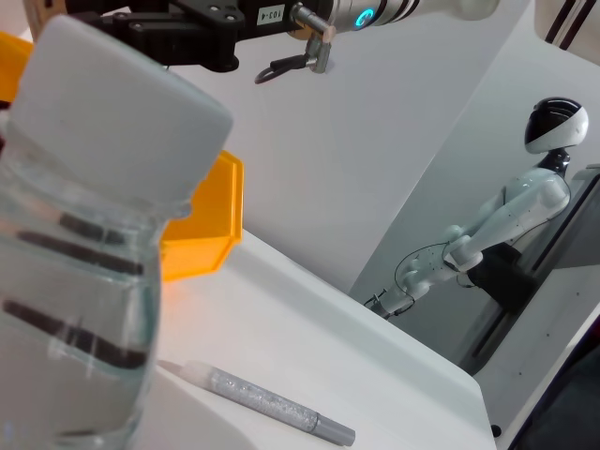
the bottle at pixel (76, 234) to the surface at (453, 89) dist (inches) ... 30
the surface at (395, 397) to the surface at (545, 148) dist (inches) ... 65
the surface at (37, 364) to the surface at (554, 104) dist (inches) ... 83
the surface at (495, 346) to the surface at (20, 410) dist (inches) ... 81
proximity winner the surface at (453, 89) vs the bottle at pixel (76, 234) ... bottle at pixel (76, 234)
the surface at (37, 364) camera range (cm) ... 9
